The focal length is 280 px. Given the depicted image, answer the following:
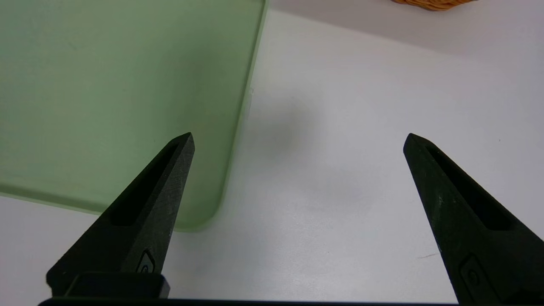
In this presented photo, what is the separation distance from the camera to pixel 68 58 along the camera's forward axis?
0.254 m

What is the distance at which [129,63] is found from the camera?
257 mm

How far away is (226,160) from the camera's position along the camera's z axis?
0.254 metres

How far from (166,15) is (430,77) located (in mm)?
266

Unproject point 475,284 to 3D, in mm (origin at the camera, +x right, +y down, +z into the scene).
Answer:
(52, 33, 70)

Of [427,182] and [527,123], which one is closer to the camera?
[427,182]

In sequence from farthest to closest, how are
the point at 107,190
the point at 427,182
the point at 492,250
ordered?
the point at 107,190 → the point at 427,182 → the point at 492,250

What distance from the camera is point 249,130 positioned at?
258 mm

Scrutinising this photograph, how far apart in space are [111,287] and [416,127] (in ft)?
0.912

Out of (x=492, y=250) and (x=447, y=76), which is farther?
(x=447, y=76)

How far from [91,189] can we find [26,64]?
5.17 inches

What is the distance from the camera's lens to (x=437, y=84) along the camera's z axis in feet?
0.896

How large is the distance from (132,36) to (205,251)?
21.2 cm

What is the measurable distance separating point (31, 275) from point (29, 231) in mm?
37

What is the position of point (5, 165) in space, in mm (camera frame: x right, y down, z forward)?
(-238, 10, 242)

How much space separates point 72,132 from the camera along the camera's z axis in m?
0.248

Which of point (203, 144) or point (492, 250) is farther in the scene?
point (203, 144)

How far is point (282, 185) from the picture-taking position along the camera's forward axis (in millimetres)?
255

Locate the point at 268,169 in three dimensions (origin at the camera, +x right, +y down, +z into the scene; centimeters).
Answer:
(-0.5, 1.4, 25.6)

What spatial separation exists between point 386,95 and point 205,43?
0.182 metres

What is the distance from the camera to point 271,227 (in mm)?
251

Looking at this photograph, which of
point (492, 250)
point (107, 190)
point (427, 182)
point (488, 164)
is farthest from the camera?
point (488, 164)

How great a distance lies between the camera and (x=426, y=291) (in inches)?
9.93
